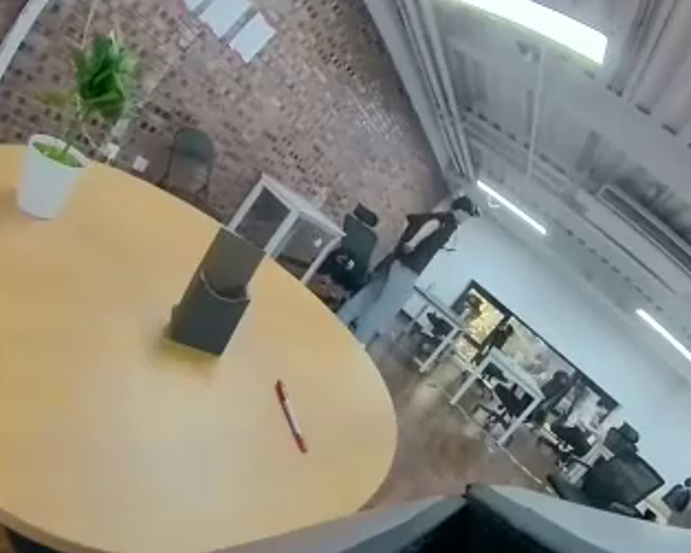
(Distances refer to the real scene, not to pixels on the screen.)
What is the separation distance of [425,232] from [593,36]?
184.2 cm

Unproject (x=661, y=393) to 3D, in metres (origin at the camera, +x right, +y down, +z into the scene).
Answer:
(3.945, 1.416, 2.772)

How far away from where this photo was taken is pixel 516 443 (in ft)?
10.293

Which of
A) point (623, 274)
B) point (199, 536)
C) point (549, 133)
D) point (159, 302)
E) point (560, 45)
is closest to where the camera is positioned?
point (199, 536)

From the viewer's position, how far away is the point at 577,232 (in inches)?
134.01

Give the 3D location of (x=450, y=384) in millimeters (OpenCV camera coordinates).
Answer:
(1170, 1253, 3585)

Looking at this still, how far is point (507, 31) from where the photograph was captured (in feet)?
6.599

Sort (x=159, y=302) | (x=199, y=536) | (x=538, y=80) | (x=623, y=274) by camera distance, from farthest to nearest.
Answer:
(x=623, y=274) > (x=538, y=80) > (x=159, y=302) > (x=199, y=536)

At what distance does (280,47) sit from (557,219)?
11.310ft

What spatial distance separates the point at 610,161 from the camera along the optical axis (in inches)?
89.87

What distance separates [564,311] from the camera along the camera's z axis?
3597 millimetres

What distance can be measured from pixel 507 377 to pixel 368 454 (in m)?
3.187

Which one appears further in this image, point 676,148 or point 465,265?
point 465,265

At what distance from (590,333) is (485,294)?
1.517m

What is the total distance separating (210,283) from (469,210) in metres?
2.593

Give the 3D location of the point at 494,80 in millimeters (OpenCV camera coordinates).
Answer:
(1262, -1930, 2795)

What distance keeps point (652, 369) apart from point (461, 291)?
111.84 inches

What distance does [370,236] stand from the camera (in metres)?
3.552

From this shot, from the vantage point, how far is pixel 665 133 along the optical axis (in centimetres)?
151.8

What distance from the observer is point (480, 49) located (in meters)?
2.282

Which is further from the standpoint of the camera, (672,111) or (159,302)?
(672,111)

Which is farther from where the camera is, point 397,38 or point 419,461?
point 397,38

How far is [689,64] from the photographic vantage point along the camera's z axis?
1.067m
